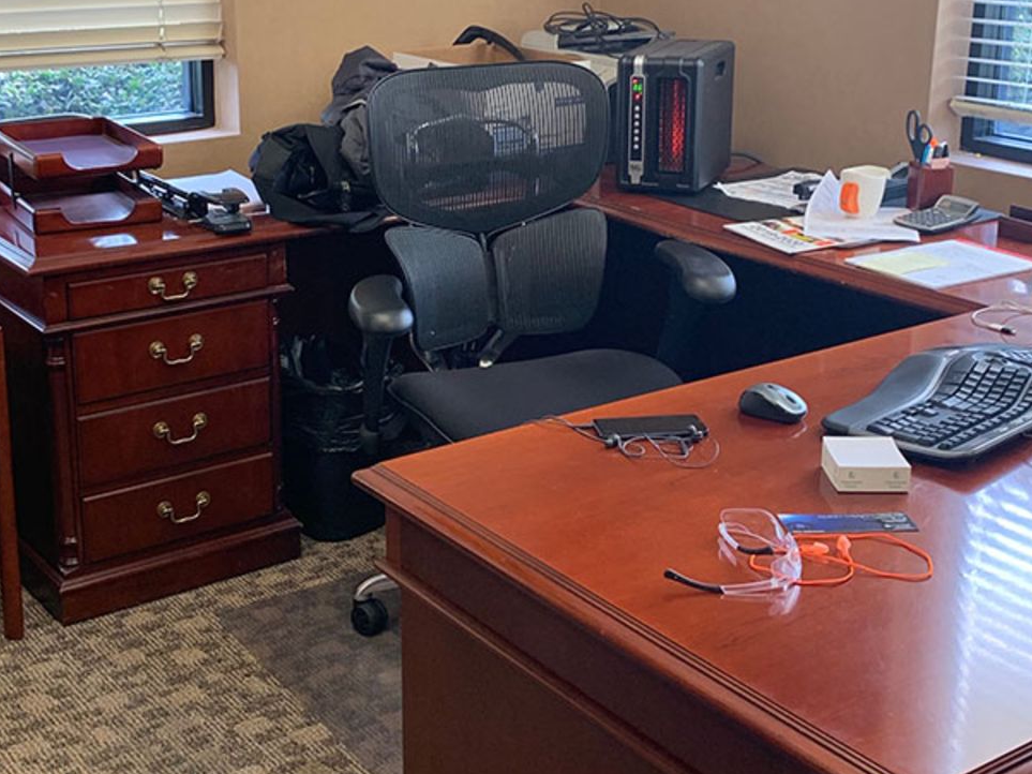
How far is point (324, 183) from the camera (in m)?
3.227
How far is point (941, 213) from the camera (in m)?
2.930
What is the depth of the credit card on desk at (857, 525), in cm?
163.1
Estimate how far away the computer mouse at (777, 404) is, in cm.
194.7
